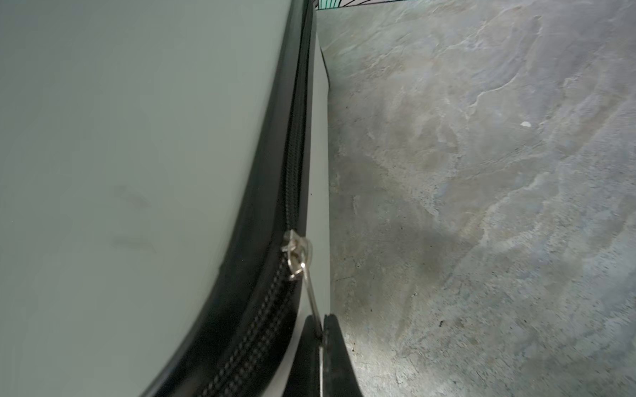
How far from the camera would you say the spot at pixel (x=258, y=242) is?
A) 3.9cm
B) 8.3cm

B)

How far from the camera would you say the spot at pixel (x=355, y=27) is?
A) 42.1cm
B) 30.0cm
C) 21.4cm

A)

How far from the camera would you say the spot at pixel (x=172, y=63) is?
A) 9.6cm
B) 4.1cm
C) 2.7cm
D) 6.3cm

D)

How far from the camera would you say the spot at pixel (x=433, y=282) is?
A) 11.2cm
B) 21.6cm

B)

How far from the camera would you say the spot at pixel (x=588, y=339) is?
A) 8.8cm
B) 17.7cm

B)

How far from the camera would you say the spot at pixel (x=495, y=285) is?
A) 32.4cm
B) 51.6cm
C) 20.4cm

C)

